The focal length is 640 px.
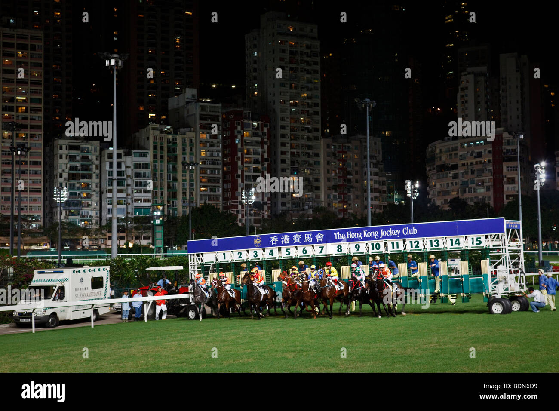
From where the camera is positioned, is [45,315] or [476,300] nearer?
[45,315]

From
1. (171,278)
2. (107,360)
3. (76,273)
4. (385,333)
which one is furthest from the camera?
(171,278)

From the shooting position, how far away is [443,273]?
23969mm

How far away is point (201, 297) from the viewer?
84.4 feet

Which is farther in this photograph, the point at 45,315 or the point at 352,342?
the point at 45,315

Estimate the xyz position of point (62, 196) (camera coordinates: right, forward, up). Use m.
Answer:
(-25.30, 74.50, 1.03)

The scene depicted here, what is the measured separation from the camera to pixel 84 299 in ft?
94.4

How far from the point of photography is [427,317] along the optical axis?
72.0 feet

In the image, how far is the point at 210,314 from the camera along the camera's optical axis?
28891 mm

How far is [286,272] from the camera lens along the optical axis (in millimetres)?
25094

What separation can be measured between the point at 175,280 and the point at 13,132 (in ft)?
100

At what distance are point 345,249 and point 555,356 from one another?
13.5 metres

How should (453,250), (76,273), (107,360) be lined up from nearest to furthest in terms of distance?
(107,360) < (453,250) < (76,273)

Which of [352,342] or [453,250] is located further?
[453,250]

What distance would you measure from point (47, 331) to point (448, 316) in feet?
48.3

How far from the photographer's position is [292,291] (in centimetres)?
2395

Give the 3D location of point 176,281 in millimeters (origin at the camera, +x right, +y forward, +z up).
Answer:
(-5105, 31734, -3784)

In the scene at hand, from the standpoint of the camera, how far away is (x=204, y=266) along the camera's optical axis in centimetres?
3034

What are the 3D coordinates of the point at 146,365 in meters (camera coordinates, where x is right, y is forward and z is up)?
(-2.89, 13.91, -3.47)

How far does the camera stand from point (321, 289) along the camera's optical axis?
2348cm

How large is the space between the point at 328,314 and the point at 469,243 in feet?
19.3

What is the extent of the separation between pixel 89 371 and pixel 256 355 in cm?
371
